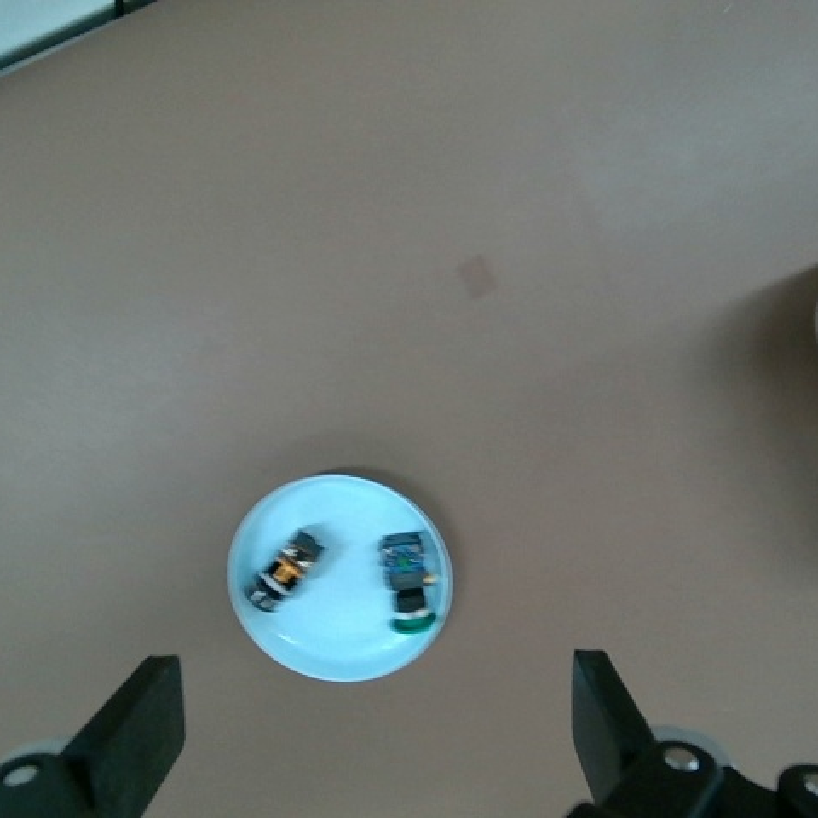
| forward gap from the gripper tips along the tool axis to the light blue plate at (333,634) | 0.40 meters |
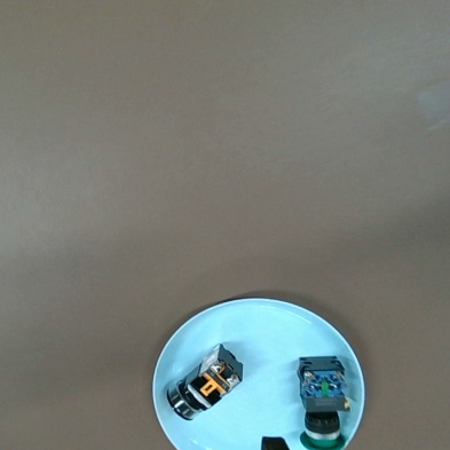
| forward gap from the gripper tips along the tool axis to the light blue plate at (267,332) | 0.23 meters |
